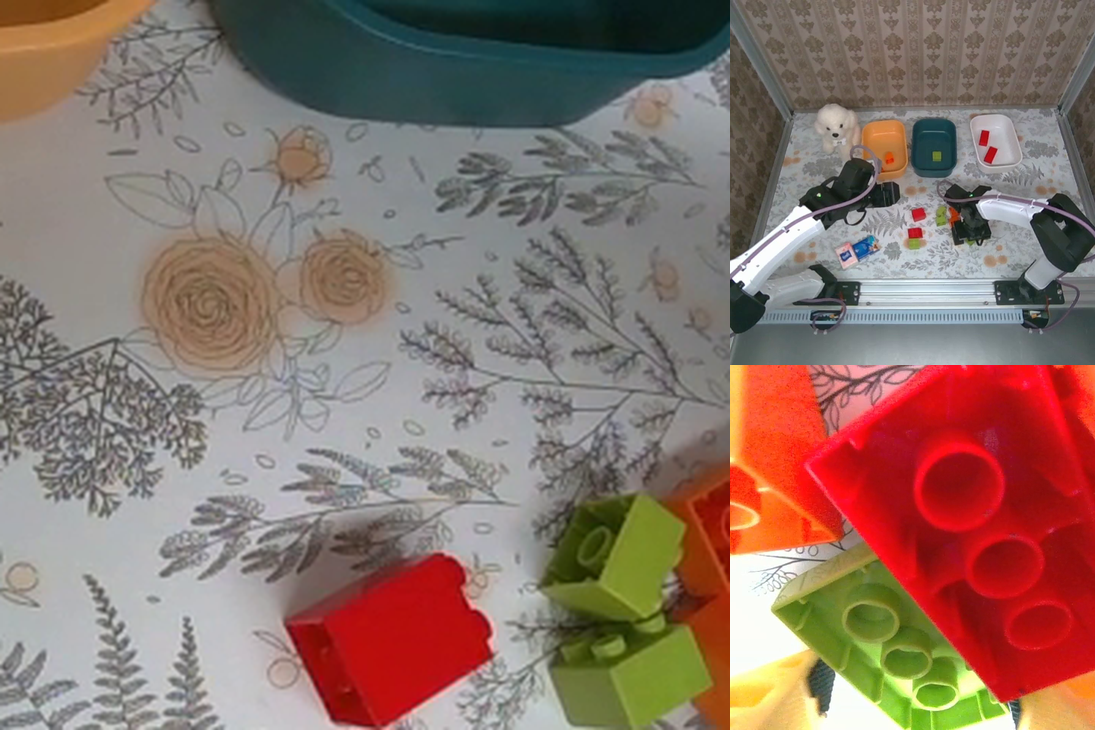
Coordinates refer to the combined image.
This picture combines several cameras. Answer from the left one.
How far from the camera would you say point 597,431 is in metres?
0.342

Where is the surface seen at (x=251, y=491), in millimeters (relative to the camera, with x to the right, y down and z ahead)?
(-31, 35, 291)

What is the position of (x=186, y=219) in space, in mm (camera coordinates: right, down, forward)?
(-50, -41, 304)

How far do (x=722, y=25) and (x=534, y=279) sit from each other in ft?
0.299

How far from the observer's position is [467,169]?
0.347 metres

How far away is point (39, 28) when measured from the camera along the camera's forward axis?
230 millimetres

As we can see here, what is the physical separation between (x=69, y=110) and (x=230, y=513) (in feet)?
0.393

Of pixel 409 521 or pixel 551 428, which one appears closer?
pixel 409 521

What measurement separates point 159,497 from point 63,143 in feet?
0.330

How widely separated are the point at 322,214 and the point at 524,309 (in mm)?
72

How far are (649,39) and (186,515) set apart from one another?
213 mm

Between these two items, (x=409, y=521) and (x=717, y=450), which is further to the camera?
(x=717, y=450)

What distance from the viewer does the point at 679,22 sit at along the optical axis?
342 millimetres

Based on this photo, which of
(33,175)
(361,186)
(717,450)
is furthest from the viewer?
(717,450)

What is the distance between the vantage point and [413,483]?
31.1cm

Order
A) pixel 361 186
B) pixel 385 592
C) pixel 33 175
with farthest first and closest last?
1. pixel 361 186
2. pixel 33 175
3. pixel 385 592

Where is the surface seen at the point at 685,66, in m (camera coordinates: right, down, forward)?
(0.089, -0.082, 0.302)

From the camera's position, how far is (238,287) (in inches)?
12.02

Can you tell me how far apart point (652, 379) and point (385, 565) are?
11.8 cm

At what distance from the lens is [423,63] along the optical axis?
0.908ft

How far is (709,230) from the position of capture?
0.383 metres

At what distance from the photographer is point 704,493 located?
1.066ft

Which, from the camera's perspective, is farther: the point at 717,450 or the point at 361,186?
the point at 717,450
